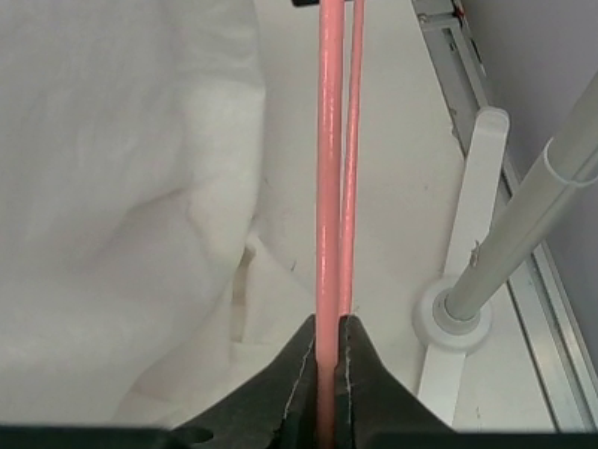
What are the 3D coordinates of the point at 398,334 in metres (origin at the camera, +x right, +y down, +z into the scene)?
(0.078, 0.086, 0.447)

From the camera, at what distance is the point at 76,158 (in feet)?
0.807

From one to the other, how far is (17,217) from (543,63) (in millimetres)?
420

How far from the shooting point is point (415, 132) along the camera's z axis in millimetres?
520

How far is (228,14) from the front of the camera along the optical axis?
0.350 meters

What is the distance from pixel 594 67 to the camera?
0.410 m

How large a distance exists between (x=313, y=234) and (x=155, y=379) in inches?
7.24

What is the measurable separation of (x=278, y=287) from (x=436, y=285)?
0.395ft

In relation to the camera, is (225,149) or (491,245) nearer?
(491,245)

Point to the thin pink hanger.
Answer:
(330, 120)

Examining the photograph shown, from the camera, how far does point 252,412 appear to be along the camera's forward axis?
84 millimetres

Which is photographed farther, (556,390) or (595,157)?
(556,390)

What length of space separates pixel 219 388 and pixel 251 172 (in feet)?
0.484

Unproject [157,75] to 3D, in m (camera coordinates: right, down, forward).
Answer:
(-0.069, -0.073, 0.302)

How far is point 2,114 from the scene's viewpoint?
0.199m

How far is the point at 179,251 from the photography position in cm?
36.0

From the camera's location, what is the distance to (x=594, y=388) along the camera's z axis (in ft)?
1.463

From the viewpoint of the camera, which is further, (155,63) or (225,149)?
(225,149)
